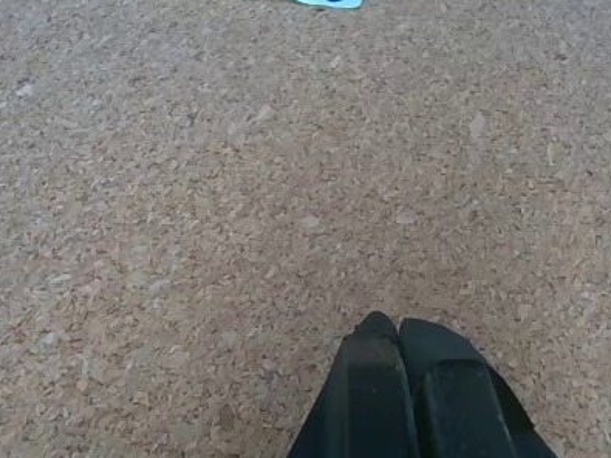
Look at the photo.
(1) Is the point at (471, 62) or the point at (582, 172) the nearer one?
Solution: point at (582, 172)
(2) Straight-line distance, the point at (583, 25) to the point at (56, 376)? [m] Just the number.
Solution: 0.152
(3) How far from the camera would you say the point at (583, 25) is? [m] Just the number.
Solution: 0.161
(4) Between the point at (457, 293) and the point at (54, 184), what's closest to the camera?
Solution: point at (457, 293)
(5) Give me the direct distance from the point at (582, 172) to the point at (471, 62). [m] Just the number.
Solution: 0.043
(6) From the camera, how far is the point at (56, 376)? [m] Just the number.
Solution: 0.105
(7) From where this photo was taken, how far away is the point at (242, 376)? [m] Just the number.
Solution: 0.103
